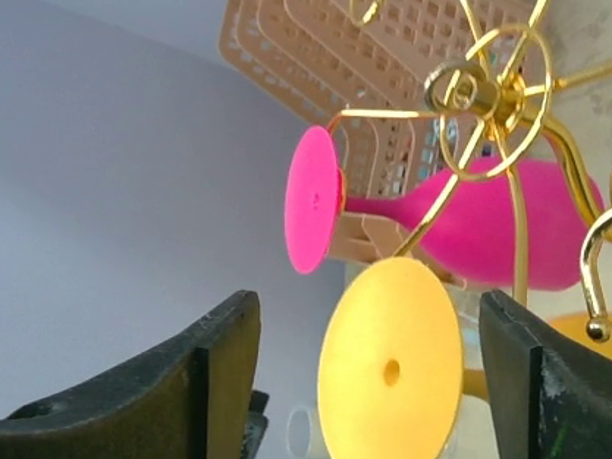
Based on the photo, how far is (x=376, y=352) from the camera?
0.621ft

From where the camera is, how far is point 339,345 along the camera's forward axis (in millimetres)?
209

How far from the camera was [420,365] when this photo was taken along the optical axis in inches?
6.61

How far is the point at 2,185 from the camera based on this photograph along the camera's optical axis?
2.598ft

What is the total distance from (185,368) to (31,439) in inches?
1.66

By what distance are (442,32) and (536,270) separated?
0.334 meters

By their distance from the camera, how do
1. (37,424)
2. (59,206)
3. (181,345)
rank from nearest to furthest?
(37,424) → (181,345) → (59,206)

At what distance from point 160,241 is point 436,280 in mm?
733

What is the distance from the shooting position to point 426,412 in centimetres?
16.1

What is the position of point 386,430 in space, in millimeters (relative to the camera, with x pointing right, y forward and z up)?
(25, 174, -62)

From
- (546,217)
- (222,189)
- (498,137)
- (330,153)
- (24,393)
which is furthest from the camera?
(222,189)

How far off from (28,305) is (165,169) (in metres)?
0.261

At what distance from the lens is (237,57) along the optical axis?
80.6 centimetres

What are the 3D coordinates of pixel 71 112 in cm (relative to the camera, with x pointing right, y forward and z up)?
(-32.4, 84.4, 16.3)

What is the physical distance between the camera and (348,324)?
0.206m

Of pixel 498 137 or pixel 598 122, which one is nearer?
pixel 498 137

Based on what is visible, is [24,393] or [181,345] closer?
[181,345]

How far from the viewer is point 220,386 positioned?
0.114m

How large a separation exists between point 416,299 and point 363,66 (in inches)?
19.17

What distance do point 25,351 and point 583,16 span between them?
768 mm

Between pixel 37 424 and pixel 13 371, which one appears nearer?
pixel 37 424

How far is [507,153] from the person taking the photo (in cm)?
18.7

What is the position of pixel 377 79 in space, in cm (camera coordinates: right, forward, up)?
(8.0, 62.9, 16.3)
